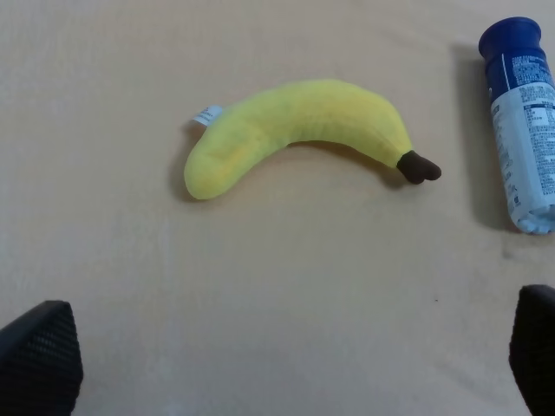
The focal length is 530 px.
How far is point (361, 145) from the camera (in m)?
0.39
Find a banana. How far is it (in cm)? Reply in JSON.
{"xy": [328, 110], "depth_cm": 38.1}
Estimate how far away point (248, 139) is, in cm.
37.4
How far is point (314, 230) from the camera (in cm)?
38.3
